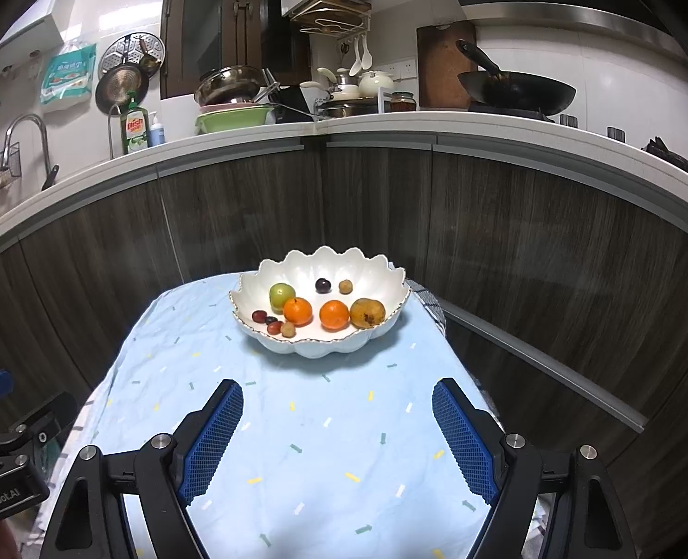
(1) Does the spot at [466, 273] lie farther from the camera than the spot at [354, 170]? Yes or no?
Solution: No
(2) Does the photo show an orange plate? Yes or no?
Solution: No
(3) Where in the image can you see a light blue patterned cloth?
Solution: [287, 429]
